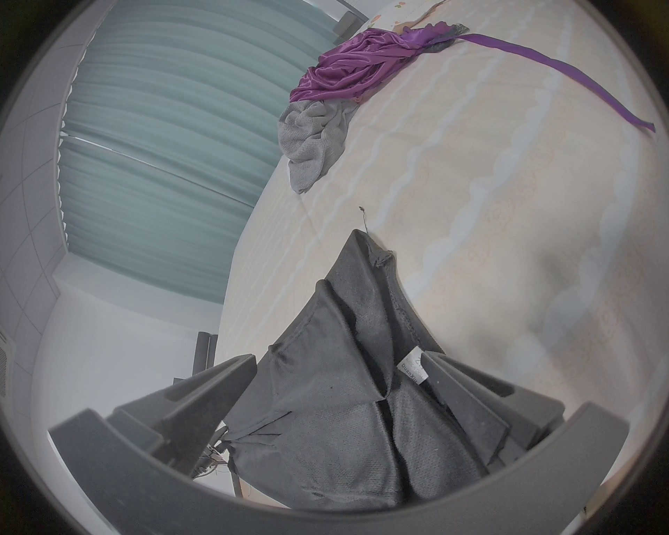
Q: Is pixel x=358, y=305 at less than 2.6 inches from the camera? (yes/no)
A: No
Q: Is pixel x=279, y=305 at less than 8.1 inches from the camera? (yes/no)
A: No
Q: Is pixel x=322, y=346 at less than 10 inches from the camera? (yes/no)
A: Yes
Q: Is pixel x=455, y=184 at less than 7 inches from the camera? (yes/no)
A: Yes
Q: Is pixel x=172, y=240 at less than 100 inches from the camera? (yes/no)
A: Yes
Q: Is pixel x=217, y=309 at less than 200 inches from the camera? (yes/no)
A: Yes
